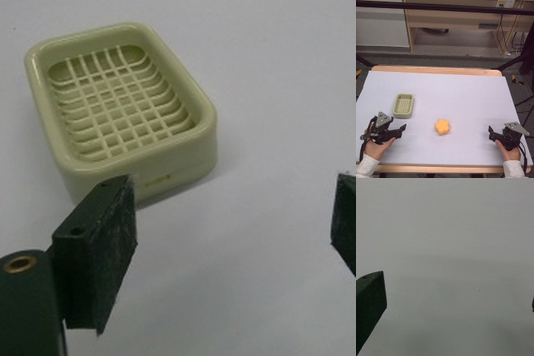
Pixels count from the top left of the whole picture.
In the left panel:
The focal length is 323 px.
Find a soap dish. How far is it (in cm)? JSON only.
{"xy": [122, 112], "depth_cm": 18.9}
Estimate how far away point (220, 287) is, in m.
0.145
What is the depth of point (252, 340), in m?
0.132
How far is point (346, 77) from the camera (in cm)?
24.2
